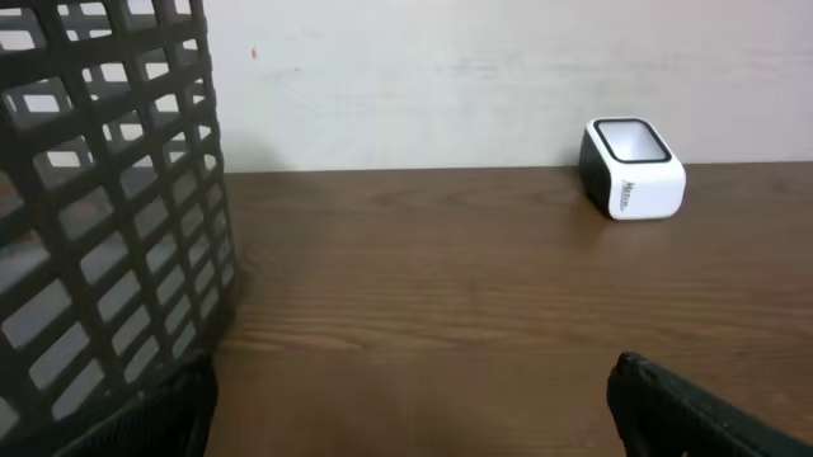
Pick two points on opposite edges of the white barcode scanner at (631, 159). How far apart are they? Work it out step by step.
True size: about 12.7 cm
Edge pixels: (631, 118), (631, 220)
Apparent size = 220 - 118 = 102 px
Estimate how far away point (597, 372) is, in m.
0.301
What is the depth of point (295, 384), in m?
0.296
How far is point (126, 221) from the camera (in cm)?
21.2
